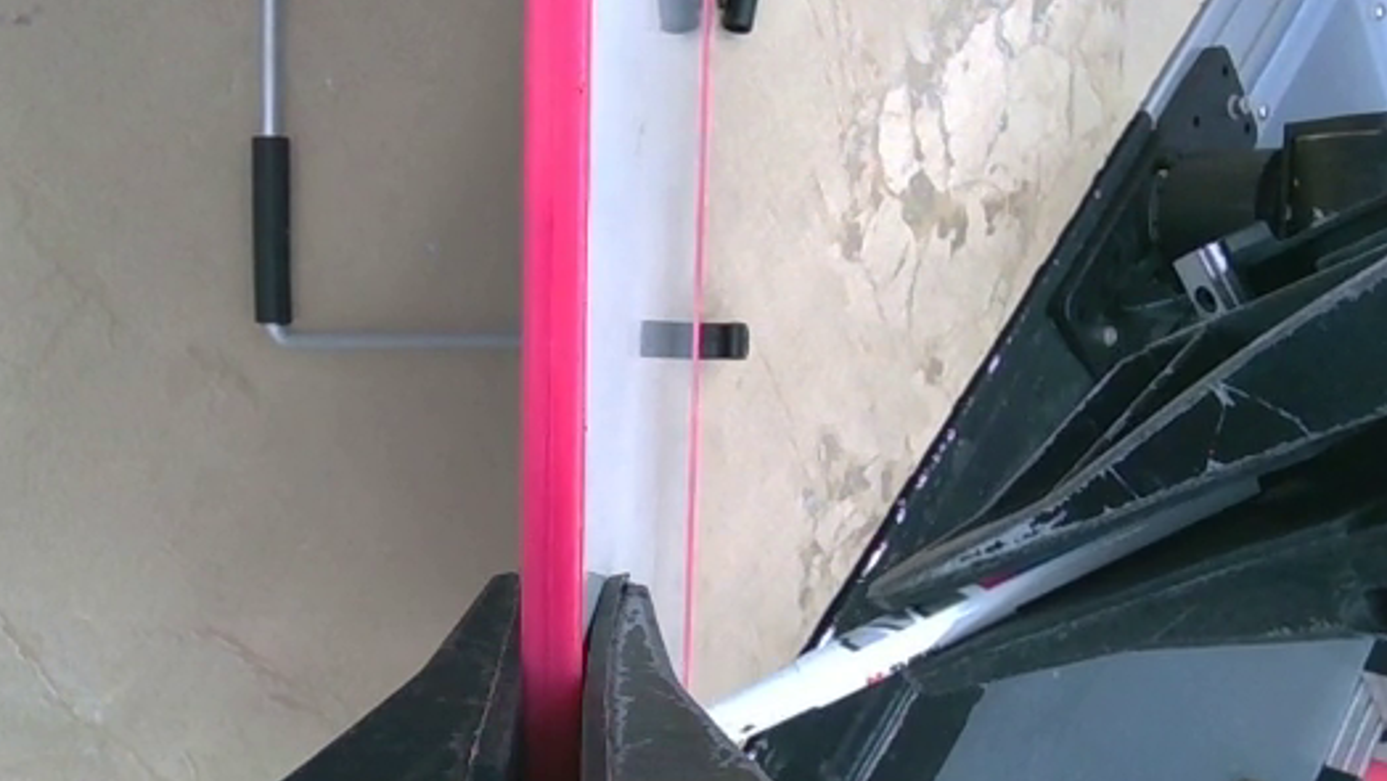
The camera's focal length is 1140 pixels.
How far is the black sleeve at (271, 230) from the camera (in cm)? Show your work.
Actual size ≈ 5.3 cm
Opposite edges: (270, 136), (273, 324)
Size in the image = √((273 - 270)² + (324 - 136)²) = 188 px
Depth = focal length × actual size / size in the image = 1140 × 5.3 / 188 = 32.1 cm
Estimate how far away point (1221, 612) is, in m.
0.181
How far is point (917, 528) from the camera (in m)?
0.522
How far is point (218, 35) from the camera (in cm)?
31.2
